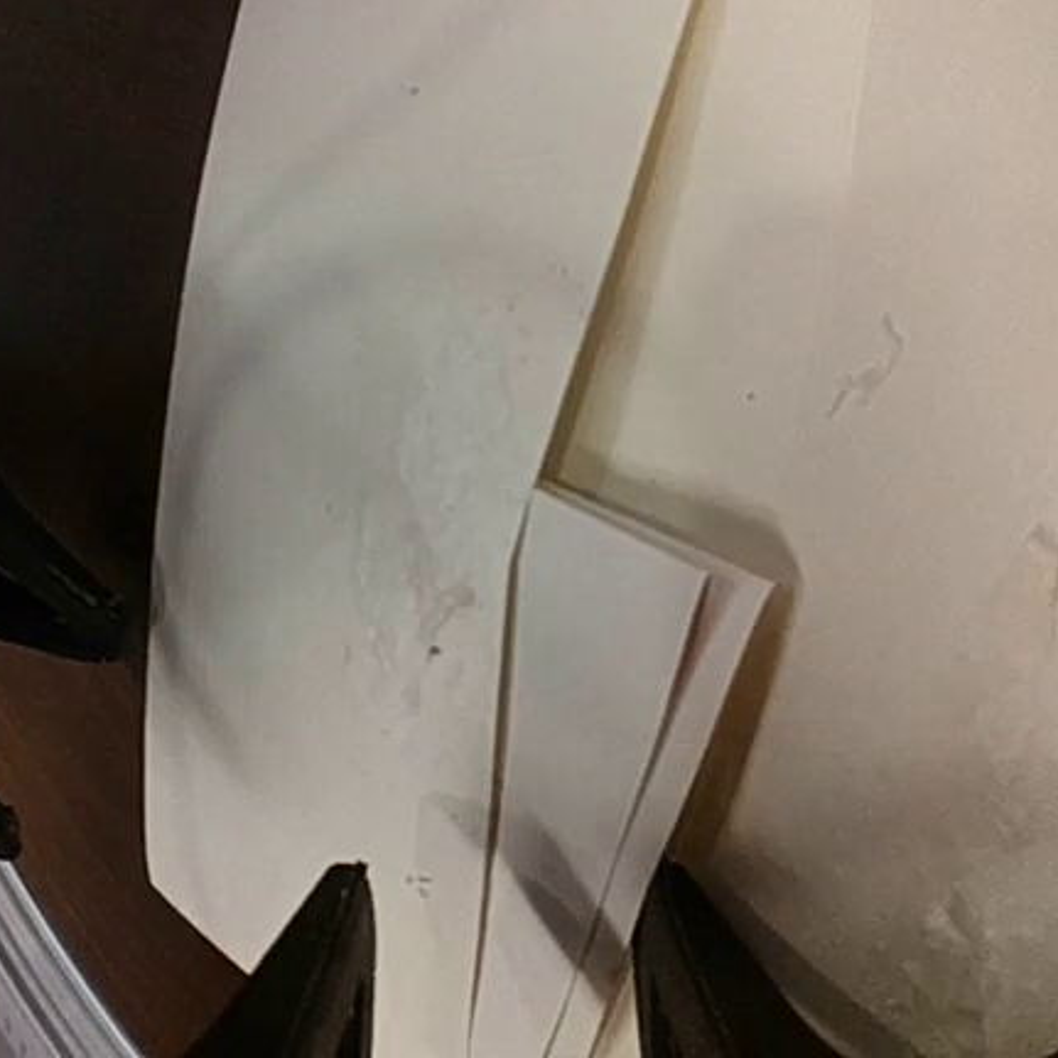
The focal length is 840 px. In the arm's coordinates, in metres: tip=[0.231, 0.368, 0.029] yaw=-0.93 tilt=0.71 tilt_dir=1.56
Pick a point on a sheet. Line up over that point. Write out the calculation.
Sheet: pixel (455, 50)
Where the gripper would land: (555, 870)
Gap right in the picture ≈ -0.014 m
Gap up in the picture ≈ 0.112 m
Picture right, in the arm's axes = (cos(yaw), sin(yaw)) = (cos(-0.93), sin(-0.93)) = (0.598, -0.802)
Picture up, in the arm's axes = (-sin(yaw), cos(yaw)) = (0.802, 0.598)
Move = gap right × picture right + gap up × picture up = -0.014 × (0.598, -0.802) + 0.112 × (0.802, 0.598) = (0.081, 0.078) m
Target = tip + move = (0.231, 0.368) + (0.081, 0.078) = (0.312, 0.446) m
Length of the move = √(0.081² + 0.078²) = 0.112 m
Lined up already (within 0.02 m)? 0.112 ≥ 0.02, so no
